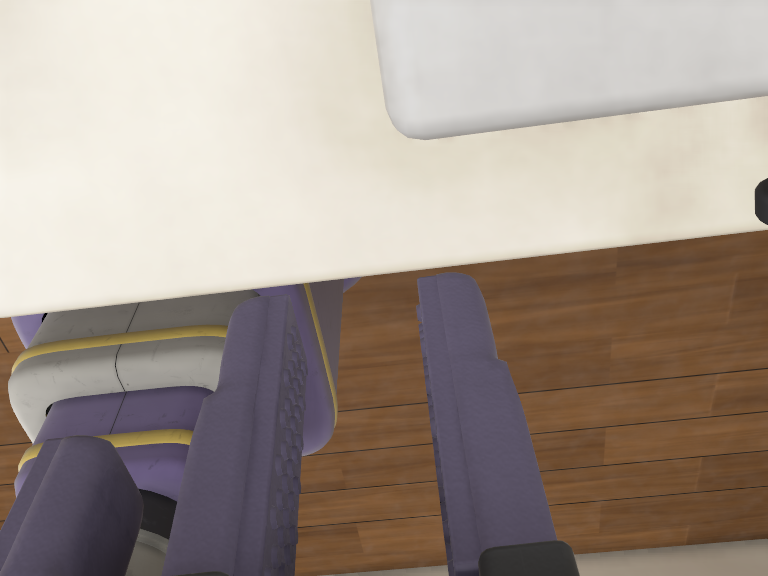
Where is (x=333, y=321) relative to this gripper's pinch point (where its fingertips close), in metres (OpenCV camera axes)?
(-0.050, 0.030, 0.645)

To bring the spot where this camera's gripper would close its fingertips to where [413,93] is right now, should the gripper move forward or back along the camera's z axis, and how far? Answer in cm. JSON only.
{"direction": "forward", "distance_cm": 5.9}

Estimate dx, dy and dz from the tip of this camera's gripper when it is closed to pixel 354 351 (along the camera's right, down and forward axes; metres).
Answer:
(-0.050, 0.111, 1.204)

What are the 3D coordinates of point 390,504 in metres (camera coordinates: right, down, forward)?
(0.014, 0.481, 1.606)

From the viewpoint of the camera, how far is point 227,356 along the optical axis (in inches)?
4.49

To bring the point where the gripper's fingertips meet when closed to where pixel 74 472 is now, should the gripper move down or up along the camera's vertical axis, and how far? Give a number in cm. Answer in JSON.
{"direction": "down", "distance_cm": 1.9}

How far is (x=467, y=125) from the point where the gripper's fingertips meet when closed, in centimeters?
8.6

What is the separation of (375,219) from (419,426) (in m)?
1.20

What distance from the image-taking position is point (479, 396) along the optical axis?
0.10 metres

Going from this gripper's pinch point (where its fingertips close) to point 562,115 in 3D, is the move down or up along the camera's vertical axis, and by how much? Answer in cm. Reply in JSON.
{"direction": "up", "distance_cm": 5.2}

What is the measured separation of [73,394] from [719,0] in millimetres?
518

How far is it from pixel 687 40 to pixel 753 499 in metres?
1.69

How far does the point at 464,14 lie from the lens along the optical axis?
17.6 centimetres

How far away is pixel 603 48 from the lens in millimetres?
182

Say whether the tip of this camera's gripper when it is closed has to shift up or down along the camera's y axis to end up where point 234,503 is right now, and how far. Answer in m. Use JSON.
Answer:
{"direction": "down", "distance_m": 0.021}

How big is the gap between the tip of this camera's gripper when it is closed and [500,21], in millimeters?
92

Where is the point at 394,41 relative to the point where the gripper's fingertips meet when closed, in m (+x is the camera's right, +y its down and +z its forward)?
(0.007, -0.068, 0.051)

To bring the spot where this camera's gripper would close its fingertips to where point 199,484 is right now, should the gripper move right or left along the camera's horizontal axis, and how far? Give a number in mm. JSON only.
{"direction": "left", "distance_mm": 20}

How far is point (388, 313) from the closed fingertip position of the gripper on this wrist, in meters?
1.15

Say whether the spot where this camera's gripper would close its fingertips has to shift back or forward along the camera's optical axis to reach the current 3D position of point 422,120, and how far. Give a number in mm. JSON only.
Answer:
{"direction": "forward", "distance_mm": 63}
